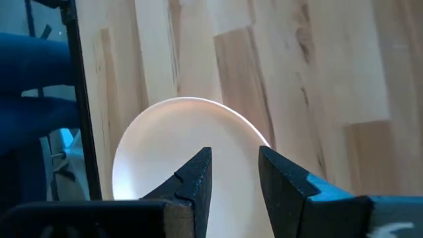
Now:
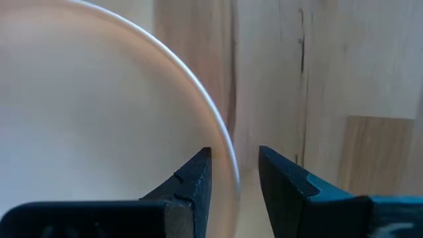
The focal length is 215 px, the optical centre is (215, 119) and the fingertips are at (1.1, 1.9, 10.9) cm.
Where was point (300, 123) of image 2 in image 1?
[315, 137]
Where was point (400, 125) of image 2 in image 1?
[382, 126]
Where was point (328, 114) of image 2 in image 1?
[331, 126]
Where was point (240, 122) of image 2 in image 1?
[278, 143]
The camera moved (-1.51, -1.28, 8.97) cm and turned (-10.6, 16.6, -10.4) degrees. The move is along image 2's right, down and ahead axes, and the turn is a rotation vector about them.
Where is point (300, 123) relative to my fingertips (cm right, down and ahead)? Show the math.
Match in image 1: (315, 137)
Lens distortion: small
With the camera's turn undone = (315, 137) rotated by (10.6, -16.6, 10.4) degrees = (246, 108)
Shift in x = 246 - 300 = -54 px
Pixels from centre = 246 - 215 = 31 px
Depth = (focal length × move right - pixels from centre × move ahead) / shift = (215 × (-1.51) - 31 × 8.97) / (-54) = (-324.65 - 278.07) / (-54) = -602.72 / (-54) = 11.2 cm
Right of the camera = (x - centre x) × depth / focal length = (300 - 215) × 11.2 / 215 = 4.4 cm
Down from the camera = (y - centre y) × depth / focal length = (123 - 119) × 11.2 / 215 = 0.2 cm
Offset = (right, down, depth) - fingertips = (4.4, 0.2, 11.2) - (1.1, 1.9, 10.9) = (3.3, -1.7, 0.3) cm
Would closing now pinch that exact spot? maybe
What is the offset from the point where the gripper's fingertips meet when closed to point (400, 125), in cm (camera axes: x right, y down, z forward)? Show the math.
Match in image 1: (382, 126)
Lens distortion: small
With the camera's turn undone = (382, 126) rotated by (10.6, -16.6, 10.4) degrees = (299, 108)
Shift in x = 299 - 400 = -101 px
Pixels from centre = 299 - 215 = 84 px
Depth = (focal length × move right - pixels from centre × move ahead) / shift = (215 × (-1.51) - 84 × 8.97) / (-101) = (-324.65 - 753.48) / (-101) = -1078.13 / (-101) = 10.7 cm
Right of the camera = (x - centre x) × depth / focal length = (400 - 215) × 10.7 / 215 = 9.2 cm
Down from the camera = (y - centre y) × depth / focal length = (125 - 119) × 10.7 / 215 = 0.3 cm
Offset = (right, down, depth) - fingertips = (9.2, 0.3, 10.7) - (1.1, 1.9, 10.9) = (8.1, -1.6, -0.2) cm
Would closing now pinch that exact spot? no
